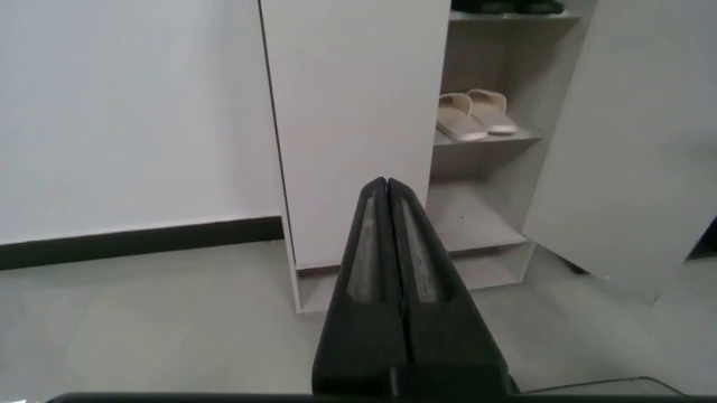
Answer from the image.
1. How far is pixel (350,178) from where the picture was taken?
A) 155.8 cm
B) 62.7 cm
C) 98.8 cm
D) 39.8 cm
B)
2. Taking 50 cm as the threshold, is pixel (257,232) beyond it from the camera?
A) No
B) Yes
B)
3. I'd like to know which is nearer the camera: pixel (105,275) or pixel (534,381).
A) pixel (105,275)
B) pixel (534,381)
B)
